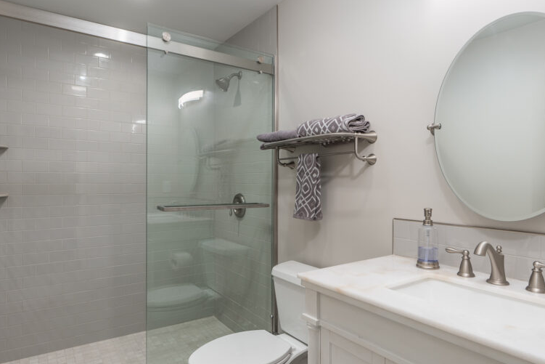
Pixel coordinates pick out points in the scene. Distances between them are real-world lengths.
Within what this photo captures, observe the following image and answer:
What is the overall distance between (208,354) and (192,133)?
3.82 feet

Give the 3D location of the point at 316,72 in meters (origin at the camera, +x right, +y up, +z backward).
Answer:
(0.26, 0.64, -2.05)

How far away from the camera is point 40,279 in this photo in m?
2.51

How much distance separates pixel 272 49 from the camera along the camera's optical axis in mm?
2430

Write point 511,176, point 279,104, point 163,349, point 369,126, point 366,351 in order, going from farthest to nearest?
point 279,104, point 163,349, point 369,126, point 511,176, point 366,351

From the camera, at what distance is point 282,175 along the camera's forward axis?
2.30m

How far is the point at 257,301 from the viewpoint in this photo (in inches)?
90.3

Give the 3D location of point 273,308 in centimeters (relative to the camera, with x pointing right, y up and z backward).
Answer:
(1, -84, -231)

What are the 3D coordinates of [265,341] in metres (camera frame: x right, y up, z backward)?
(-0.03, -0.78, -1.68)

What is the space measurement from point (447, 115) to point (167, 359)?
1.92 m

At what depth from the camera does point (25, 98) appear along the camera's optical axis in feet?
8.09

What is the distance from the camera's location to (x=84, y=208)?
266 centimetres

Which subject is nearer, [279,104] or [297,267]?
[297,267]

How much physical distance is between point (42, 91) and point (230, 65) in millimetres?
1424

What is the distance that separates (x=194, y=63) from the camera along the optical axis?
2048mm

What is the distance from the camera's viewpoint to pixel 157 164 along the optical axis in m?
1.93

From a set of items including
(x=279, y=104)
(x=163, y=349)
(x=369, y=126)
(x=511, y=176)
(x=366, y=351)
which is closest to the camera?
(x=366, y=351)

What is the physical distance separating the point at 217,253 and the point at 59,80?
1742 mm

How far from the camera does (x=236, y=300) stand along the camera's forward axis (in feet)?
7.41

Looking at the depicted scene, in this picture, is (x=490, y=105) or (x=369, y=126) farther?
(x=369, y=126)

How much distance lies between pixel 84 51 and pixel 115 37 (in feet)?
3.17

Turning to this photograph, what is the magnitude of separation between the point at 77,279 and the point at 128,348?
644 mm

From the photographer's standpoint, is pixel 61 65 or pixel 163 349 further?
pixel 61 65
